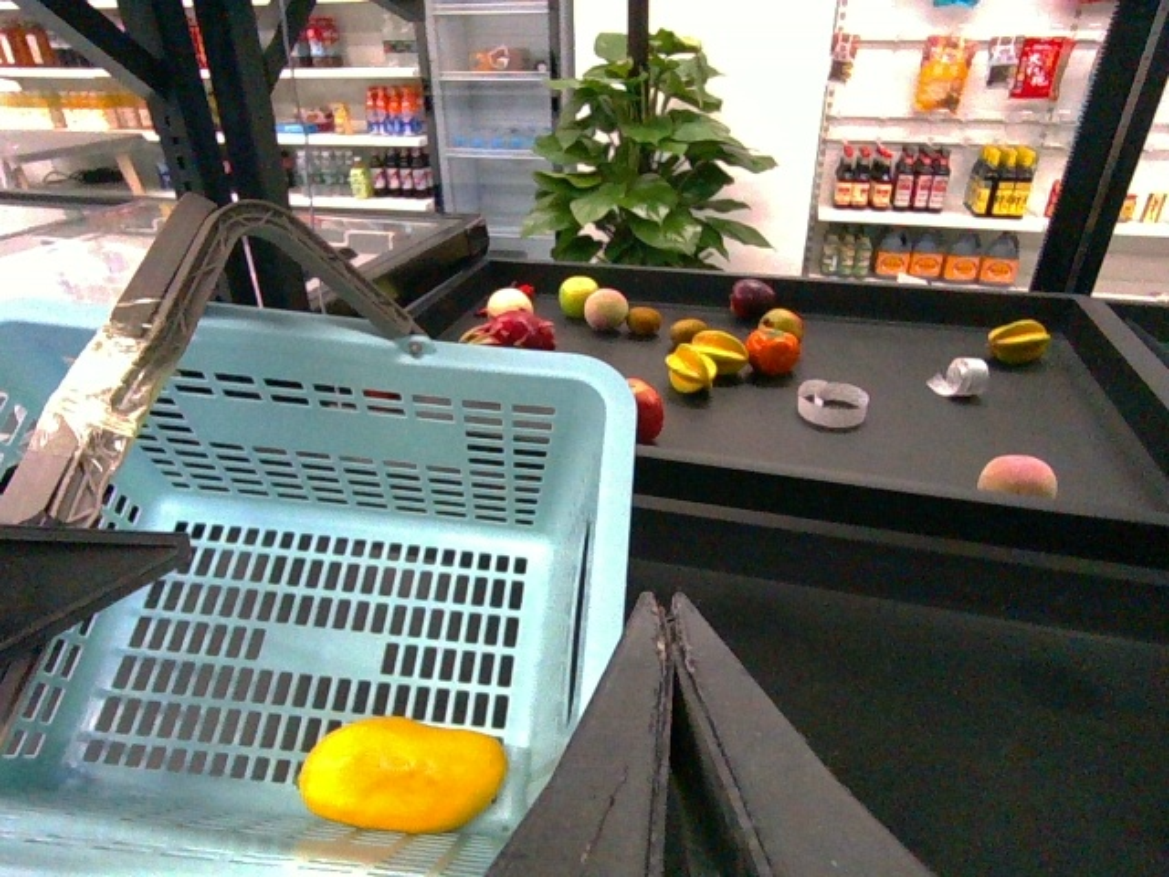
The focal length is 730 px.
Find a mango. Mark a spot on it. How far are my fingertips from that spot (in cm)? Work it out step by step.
Where the fingertips would meet: at (641, 610), depth ≈ 10.0 cm
Mango: at (402, 773), depth ≈ 43.4 cm
Ahead = object depth − fingertip depth = 43.4 − 10.0 = 33.4 cm
Right of the fingertips ≈ -11.7 cm
Down from the fingertips ≈ 17.4 cm
Total distance = √(ahead² + right² + down²) = √(33.4² + (-11.7)² + 17.4²) = 39.4 cm
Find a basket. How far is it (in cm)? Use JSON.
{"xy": [366, 528], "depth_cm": 55.8}
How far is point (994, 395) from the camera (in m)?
1.088
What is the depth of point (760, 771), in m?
0.067
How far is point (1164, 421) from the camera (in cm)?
92.6
